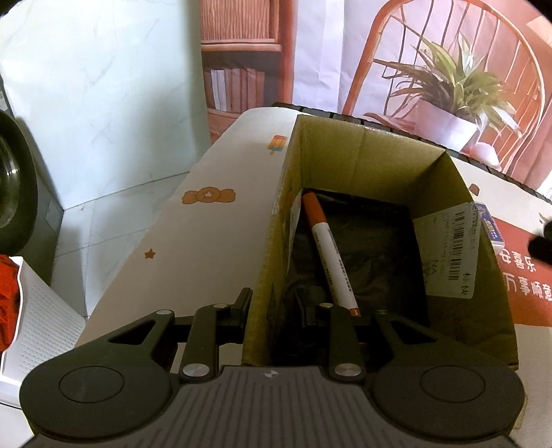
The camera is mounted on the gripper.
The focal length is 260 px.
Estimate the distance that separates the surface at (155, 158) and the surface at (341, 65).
~86.0cm
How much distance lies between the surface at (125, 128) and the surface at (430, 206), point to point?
~101.4cm
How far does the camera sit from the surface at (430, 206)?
~21.1cm
